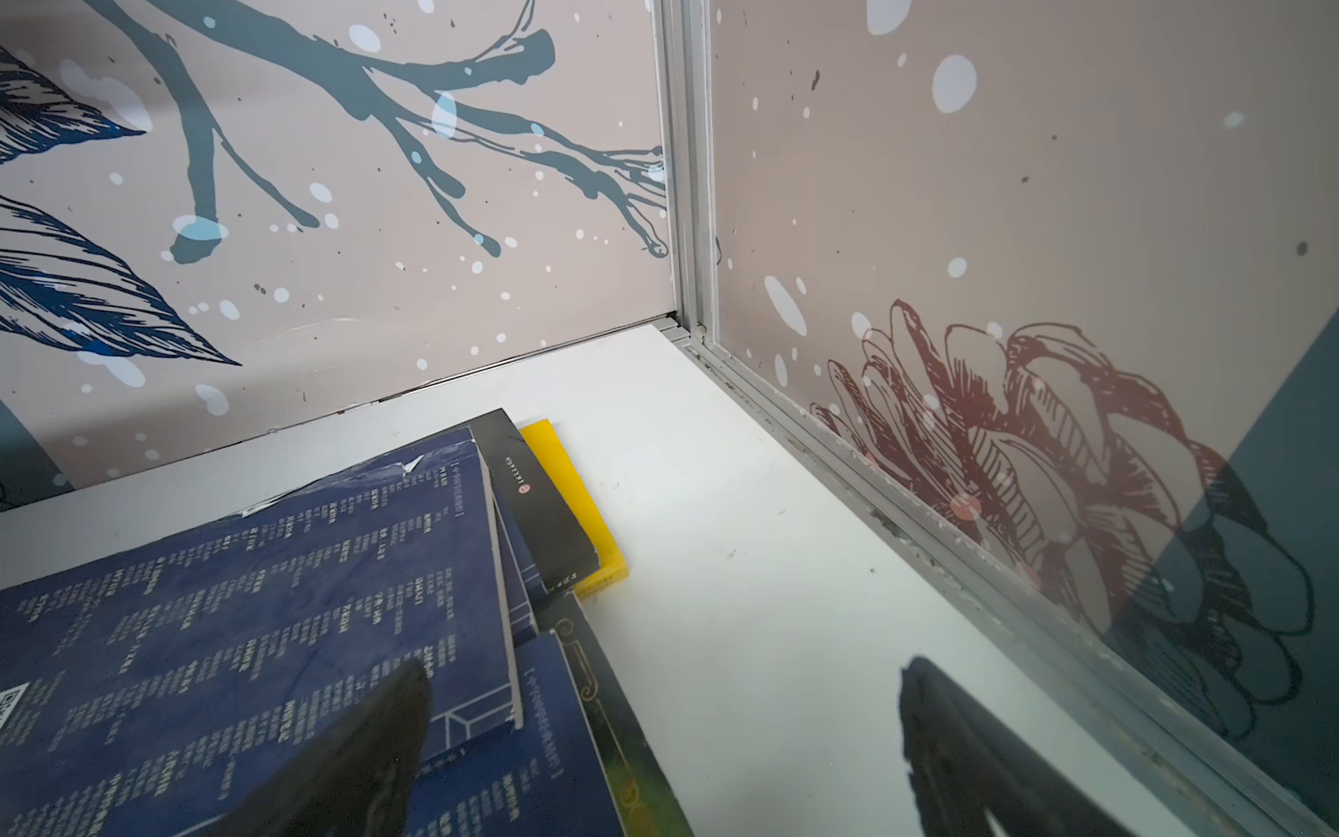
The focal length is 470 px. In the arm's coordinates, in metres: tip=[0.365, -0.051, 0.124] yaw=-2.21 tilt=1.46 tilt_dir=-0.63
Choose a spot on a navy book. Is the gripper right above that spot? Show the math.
Navy book: at (183, 655)
Going straight down, the gripper lands: below the image
Offset right in the image ≈ -0.171 m
Offset up in the image ≈ 0.040 m
Image right, in the arm's axes = (cos(yaw), sin(yaw)) = (cos(-2.21), sin(-2.21)) = (-0.597, -0.803)
Image up, in the arm's axes = (-sin(yaw), cos(yaw)) = (0.803, -0.597)
Move = offset right * image right + offset up * image up = -0.171 * (-0.597, -0.803) + 0.040 * (0.803, -0.597) = (0.134, 0.113) m
Target = tip + move = (0.365, -0.051) + (0.134, 0.113) = (0.499, 0.062) m
Length of the move = sqrt(0.134^2 + 0.113^2) = 0.175 m
Lined up (within 0.02 m)? 0.175 >= 0.02, so no
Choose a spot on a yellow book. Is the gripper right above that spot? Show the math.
Yellow book: at (546, 434)
Going straight down, the gripper lands: below the image
Offset right in the image ≈ -0.095 m
Offset up in the image ≈ 0.221 m
Image right, in the arm's axes = (cos(yaw), sin(yaw)) = (cos(-2.21), sin(-2.21)) = (-0.597, -0.803)
Image up, in the arm's axes = (-sin(yaw), cos(yaw)) = (0.803, -0.597)
Move = offset right * image right + offset up * image up = -0.095 * (-0.597, -0.803) + 0.221 * (0.803, -0.597) = (0.234, -0.056) m
Target = tip + move = (0.365, -0.051) + (0.234, -0.056) = (0.599, -0.107) m
Length of the move = sqrt(0.234^2 + (-0.056)^2) = 0.241 m
Lined up (within 0.02 m)? 0.241 >= 0.02, so no
